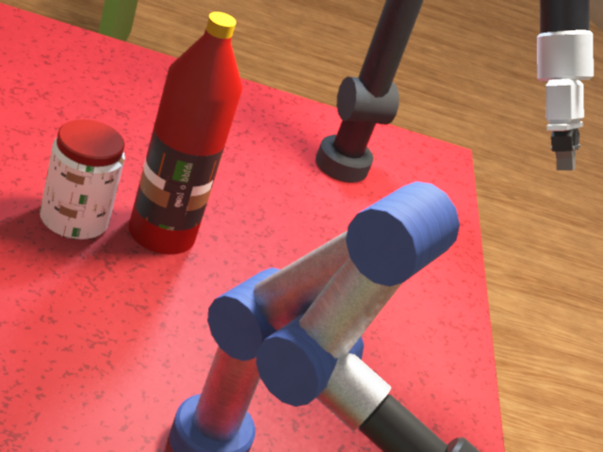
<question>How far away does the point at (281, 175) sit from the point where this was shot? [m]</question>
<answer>1.48 meters.</answer>
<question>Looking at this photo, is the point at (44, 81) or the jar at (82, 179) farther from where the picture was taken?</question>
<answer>The point at (44, 81).</answer>
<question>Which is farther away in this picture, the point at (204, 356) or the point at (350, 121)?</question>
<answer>The point at (350, 121).</answer>
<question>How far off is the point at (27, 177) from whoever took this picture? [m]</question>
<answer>1.30 meters.</answer>
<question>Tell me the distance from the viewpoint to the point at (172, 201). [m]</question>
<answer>1.21 meters.</answer>
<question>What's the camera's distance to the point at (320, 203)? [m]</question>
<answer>1.46 meters.</answer>
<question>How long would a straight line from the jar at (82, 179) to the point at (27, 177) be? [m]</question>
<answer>0.16 meters.</answer>
